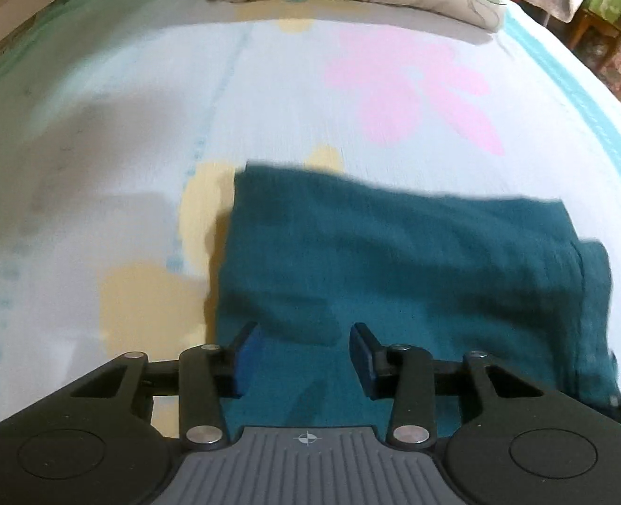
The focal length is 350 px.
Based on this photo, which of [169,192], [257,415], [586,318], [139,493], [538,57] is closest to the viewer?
[139,493]

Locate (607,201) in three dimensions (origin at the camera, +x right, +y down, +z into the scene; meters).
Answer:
(0.353, -0.062, 0.310)

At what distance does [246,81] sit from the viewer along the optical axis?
358 millimetres

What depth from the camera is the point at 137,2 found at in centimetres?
55.1

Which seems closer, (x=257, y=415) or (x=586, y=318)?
(x=257, y=415)

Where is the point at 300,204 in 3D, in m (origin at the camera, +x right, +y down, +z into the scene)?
(-0.006, -0.028, 0.211)

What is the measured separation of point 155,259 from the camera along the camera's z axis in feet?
0.765

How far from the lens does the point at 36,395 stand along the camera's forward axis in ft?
0.558

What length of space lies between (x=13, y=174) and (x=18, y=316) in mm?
181

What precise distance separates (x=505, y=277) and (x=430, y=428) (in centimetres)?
16.5

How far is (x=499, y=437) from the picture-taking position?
56 mm

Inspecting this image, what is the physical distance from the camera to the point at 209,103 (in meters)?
0.333

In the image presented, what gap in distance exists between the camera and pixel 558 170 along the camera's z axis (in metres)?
0.326

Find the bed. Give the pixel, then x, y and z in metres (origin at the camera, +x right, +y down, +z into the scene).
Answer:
(121, 148), at (-0.179, -0.098, 0.293)

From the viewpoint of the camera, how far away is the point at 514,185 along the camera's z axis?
0.302m

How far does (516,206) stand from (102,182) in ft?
1.142

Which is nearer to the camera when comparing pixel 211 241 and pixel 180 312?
pixel 180 312

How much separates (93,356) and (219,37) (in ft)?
1.449
